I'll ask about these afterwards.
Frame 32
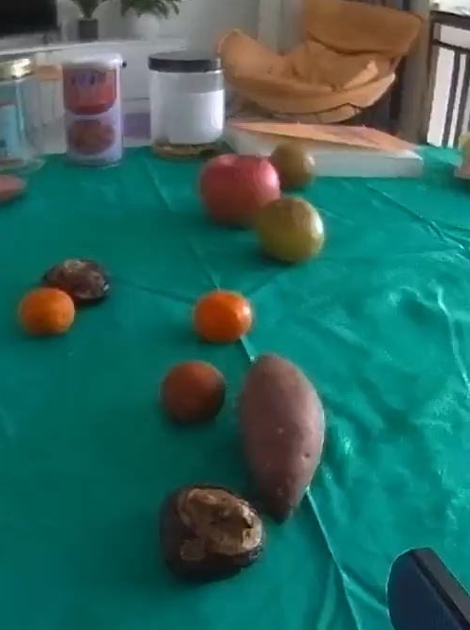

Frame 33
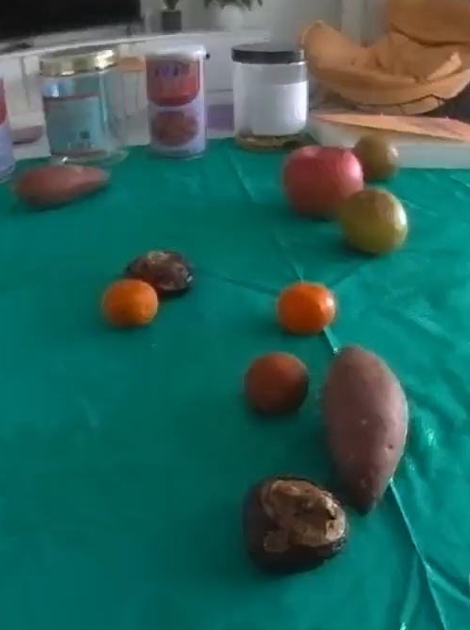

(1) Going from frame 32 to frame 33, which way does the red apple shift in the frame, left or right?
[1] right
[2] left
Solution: [1] right
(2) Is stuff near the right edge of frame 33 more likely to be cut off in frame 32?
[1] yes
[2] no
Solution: [2] no
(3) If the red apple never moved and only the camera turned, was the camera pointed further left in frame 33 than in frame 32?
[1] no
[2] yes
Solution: [2] yes
